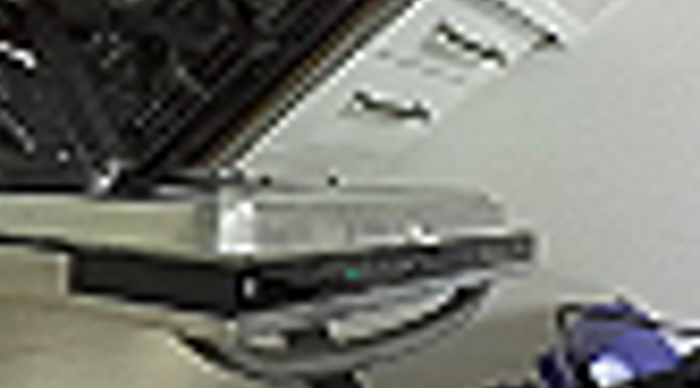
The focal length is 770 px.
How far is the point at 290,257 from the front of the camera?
507 millimetres

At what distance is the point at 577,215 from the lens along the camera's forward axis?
146.8 centimetres

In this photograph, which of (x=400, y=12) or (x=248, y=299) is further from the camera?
(x=400, y=12)

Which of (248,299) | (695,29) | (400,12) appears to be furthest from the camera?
(695,29)

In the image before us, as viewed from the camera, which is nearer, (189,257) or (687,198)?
(189,257)

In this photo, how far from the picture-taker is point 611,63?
1.42m

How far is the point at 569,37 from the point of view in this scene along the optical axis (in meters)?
1.38

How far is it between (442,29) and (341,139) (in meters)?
0.27

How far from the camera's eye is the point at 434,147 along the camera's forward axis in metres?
1.54

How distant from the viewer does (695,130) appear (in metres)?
1.39

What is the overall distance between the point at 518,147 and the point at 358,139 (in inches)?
12.47

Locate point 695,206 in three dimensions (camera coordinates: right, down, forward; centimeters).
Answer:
(56.3, 1.6, 140.6)

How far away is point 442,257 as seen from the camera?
2.325ft

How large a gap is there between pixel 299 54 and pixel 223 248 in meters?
0.68

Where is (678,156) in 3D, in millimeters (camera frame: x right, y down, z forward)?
(539, -69, 1403)

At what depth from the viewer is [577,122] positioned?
1.45 metres

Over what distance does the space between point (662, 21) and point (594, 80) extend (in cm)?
14.0

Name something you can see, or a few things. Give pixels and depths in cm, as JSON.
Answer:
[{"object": "door", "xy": [198, 240], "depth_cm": 47.9}]
